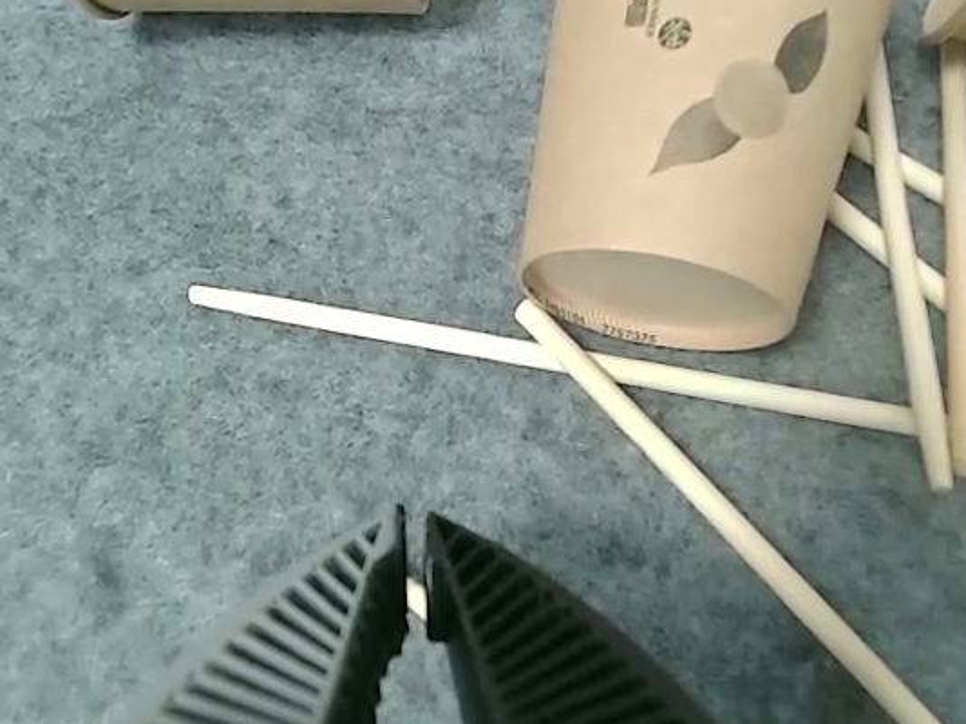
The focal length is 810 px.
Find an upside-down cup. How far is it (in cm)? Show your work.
Position in the image: (710, 143)
Edges: (541, 119), (842, 162)
Span in the image = sqrt((842 - 541)**2 + (162 - 119)**2) = 304 px
Actual span ~ 5.2 cm
Distance = focal length * actual span / span in the image = 810 * 5.2 / 304 = 13.9 cm
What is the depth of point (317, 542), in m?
0.162
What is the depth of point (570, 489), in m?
0.164
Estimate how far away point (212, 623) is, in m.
0.158
